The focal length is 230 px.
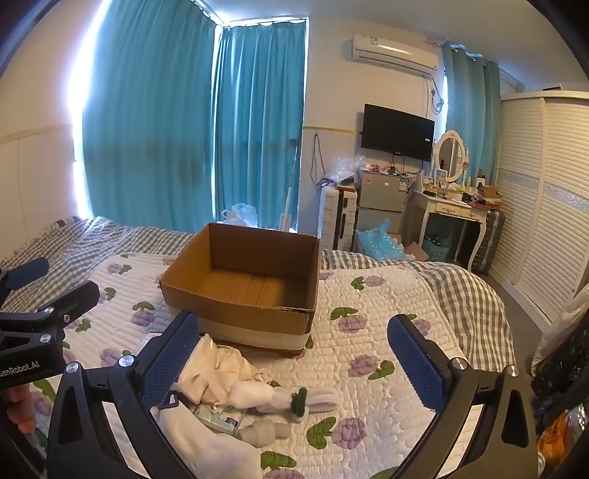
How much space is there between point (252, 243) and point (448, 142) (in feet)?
7.397

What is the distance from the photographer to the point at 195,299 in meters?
0.272

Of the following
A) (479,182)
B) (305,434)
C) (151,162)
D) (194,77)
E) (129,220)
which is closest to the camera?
(305,434)

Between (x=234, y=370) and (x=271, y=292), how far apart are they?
0.675 ft

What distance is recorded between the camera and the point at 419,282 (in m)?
0.402

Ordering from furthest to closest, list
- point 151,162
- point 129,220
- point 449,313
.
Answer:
point 151,162 → point 129,220 → point 449,313

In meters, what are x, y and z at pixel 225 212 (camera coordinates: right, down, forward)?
(-0.541, -0.285, 1.748)

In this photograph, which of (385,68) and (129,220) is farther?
(385,68)

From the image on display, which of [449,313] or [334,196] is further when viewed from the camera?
[334,196]

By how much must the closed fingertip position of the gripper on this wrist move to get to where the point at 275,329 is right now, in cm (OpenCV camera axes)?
(-2.4, 7.2, 15.7)

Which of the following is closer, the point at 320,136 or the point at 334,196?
the point at 334,196

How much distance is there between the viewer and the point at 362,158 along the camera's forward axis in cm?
185.0

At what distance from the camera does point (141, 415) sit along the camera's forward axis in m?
0.040

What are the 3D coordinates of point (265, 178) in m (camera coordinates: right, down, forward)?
(-0.286, -0.695, 2.215)

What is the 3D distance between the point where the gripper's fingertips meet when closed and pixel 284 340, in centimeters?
19.4

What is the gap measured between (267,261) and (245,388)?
0.270m

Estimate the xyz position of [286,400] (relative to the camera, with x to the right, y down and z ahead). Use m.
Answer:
(-0.008, 0.180, 0.225)

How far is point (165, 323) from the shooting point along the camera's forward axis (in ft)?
1.112

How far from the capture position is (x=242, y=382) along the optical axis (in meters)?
0.225

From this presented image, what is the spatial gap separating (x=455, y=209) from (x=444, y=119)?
93.3cm

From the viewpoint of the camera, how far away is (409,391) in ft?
0.734

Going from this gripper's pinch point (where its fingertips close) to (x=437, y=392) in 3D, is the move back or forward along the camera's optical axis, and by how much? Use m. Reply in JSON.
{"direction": "back", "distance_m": 0.073}

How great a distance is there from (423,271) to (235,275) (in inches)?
16.16

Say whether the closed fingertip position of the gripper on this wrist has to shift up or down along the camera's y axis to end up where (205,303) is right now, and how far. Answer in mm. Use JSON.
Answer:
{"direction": "down", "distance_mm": 35}

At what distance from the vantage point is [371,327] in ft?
1.173

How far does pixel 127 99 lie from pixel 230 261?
1320 mm

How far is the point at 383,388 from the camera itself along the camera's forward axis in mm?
245
